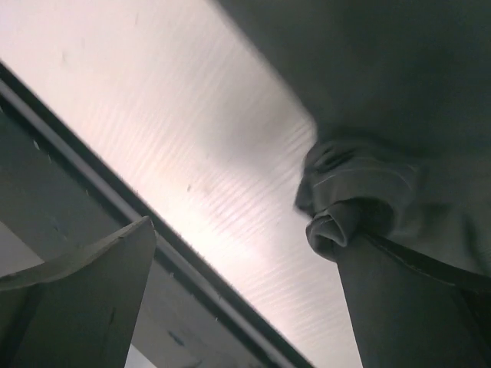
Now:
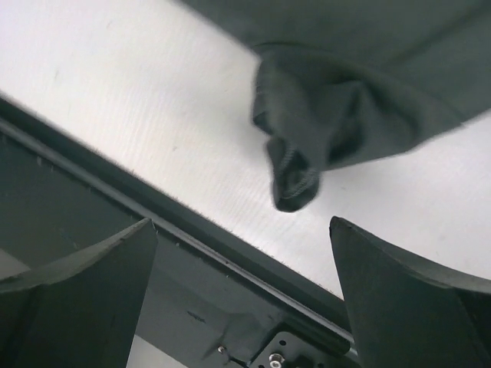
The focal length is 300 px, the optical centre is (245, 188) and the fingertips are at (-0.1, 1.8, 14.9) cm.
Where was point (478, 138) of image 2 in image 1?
out of view
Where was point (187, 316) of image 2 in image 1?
[167, 335]
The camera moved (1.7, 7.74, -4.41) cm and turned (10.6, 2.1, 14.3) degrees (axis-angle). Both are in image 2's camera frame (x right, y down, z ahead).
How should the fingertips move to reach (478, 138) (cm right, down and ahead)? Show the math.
In image 1: out of view, so can't triangulate
Depth by eye ≈ 18.6 cm
Right of the camera ≈ 14.7 cm
Down from the camera ≈ -3.2 cm
Offset = (right, down, depth) - fingertips = (14.7, -3.2, 18.6) - (-0.1, 1.8, 14.9) = (14.8, -5.0, 3.7) cm
Between the fingers? no
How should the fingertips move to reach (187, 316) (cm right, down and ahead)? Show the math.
In image 1: (167, 335)
Lens distortion: small
Without the rotation = (167, 335) rotated by (-10.6, -2.1, -14.3) degrees = (196, 432)
Shift in y = 432 - 316 = 116 px
Pixels from centre = 432 - 188 = 244 px
Depth = (focal length · move down - pixels from centre · move ahead) / shift = (300 · 7.74 - 244 · (-4.41)) / 116 = (2322 - (-1076.04)) / 116 = 3398.04 / 116 = 29.3 cm
Right of the camera ≈ -5.8 cm
Down from the camera ≈ 12.6 cm
Offset = (right, down, depth) - fingertips = (-5.8, 12.6, 29.3) - (-0.1, 1.8, 14.9) = (-5.7, 10.8, 14.4) cm
Between the fingers? no
